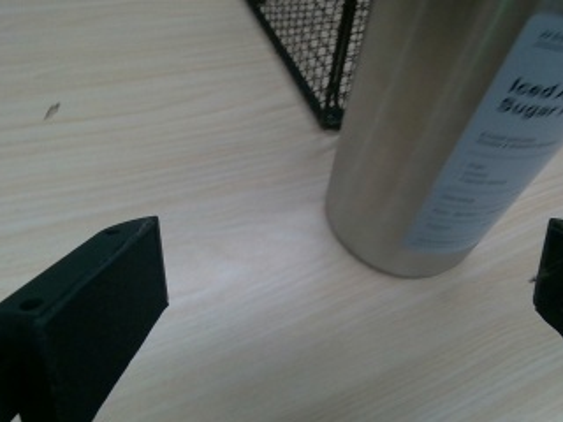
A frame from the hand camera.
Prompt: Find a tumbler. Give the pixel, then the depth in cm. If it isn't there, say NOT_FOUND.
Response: (435, 132), 12.5 centimetres

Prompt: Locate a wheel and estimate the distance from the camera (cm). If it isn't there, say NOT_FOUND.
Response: NOT_FOUND

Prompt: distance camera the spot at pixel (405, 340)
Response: 17.2 centimetres

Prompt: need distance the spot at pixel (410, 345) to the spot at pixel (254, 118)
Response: 17.2 centimetres

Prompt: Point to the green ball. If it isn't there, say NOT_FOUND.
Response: NOT_FOUND

